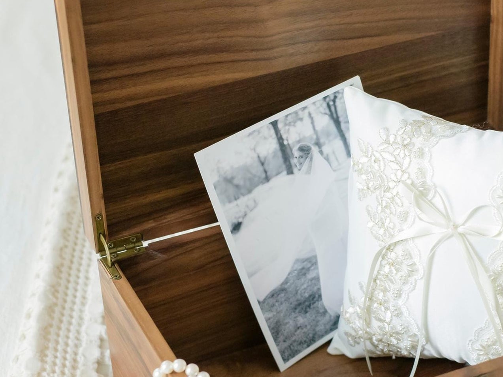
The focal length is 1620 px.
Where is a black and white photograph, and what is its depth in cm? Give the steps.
Location: (287, 217)
Edge pixels: (285, 111), (290, 364)
Size in the image = sqrt((290 - 285)^2 + (364 - 111)^2) = 253 px
Physical size: about 17.7 cm
Depth = focal length * physical size / size in the image = 1620 * 17.7 / 253 = 113.3 cm
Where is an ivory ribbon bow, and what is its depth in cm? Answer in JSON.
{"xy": [473, 261], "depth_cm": 103.6}
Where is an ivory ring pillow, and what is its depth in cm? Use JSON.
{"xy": [469, 234], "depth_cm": 103.6}
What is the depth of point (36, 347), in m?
1.13
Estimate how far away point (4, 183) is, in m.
1.33
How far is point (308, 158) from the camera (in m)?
1.13
